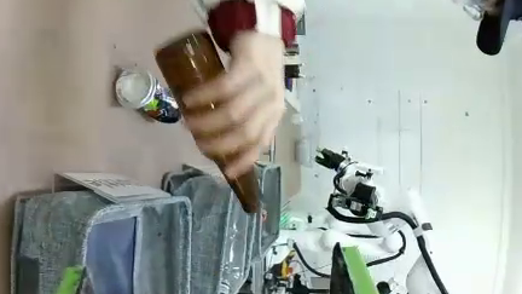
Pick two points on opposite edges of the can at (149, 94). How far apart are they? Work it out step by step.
Real size ≈ 4.8 cm
Edges: (142, 113), (156, 79)
Size in pixels = √((156 - 142)² + (113 - 79)²) = 37 px
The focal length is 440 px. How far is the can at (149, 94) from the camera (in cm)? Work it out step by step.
Distance = focal length × real size / size in pixels = 440 × 4.8 / 37 = 57.1 cm
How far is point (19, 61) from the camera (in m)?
0.384
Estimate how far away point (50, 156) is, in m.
0.431
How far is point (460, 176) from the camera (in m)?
3.170
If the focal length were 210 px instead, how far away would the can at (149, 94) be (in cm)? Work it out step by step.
Distance = focal length × real size / size in pixels = 210 × 4.8 / 37 = 27.2 cm
